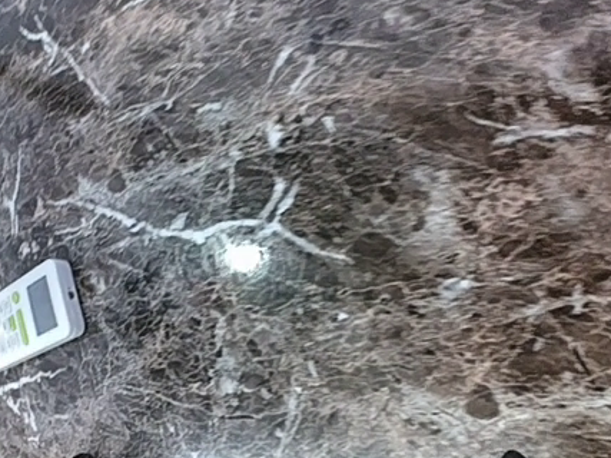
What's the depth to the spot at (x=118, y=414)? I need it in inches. Close to 11.3 inches.
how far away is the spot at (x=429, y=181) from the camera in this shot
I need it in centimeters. I'd estimate 22.3 centimeters.
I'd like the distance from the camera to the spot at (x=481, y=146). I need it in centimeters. Maybe 21.4 centimeters.
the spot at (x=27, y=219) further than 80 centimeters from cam no
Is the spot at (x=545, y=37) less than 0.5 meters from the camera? yes
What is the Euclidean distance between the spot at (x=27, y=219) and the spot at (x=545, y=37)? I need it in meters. That's roughly 0.363 meters.
